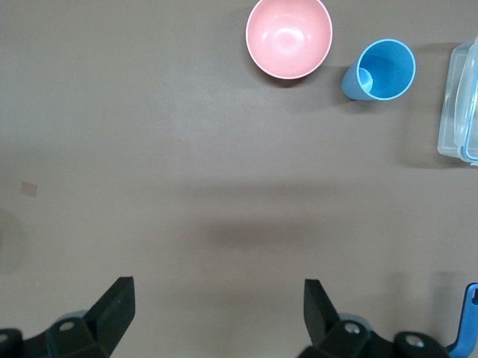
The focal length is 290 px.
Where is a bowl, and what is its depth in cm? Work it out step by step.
Location: (287, 31)
Endpoints: (246, 39), (331, 39)
Apparent size = 331 - 246 = 85 px
True size: about 13.4 cm
Depth = focal length * true size / apparent size = 290 * 13.4 / 85 = 45.7 cm
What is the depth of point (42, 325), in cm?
58.5
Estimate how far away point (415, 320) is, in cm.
57.6
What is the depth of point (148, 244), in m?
0.557
